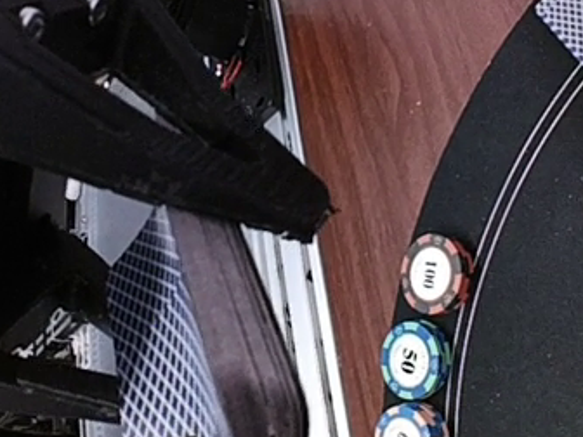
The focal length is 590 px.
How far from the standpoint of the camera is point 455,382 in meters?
0.272

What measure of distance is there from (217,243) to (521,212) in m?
0.197

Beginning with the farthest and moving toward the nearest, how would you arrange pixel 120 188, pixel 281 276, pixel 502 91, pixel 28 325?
pixel 281 276
pixel 502 91
pixel 28 325
pixel 120 188

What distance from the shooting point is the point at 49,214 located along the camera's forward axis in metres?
0.166

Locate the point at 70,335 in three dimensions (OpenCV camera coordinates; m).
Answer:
(-0.290, 0.158, 0.733)

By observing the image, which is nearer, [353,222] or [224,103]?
[224,103]

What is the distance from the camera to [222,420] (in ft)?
0.249

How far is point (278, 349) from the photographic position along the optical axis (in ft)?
0.260

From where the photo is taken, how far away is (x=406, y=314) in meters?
0.303

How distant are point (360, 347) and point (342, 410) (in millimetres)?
41

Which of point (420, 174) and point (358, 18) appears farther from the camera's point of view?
point (358, 18)

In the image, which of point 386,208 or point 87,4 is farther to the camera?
point 386,208

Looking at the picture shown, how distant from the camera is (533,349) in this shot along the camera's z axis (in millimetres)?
239

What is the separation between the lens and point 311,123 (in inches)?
15.84

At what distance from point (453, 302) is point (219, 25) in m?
0.302

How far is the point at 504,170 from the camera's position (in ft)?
0.869

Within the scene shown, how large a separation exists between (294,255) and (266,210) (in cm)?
30.1

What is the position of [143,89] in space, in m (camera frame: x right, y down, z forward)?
(-0.032, -0.028, 0.123)

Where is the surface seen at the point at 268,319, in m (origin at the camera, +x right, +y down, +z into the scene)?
(-0.003, 0.015, 0.084)

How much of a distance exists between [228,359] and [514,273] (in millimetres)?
209

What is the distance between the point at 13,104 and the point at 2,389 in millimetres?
73

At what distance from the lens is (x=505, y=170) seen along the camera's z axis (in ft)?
0.865

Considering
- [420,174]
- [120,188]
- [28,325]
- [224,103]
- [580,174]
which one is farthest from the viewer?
[420,174]
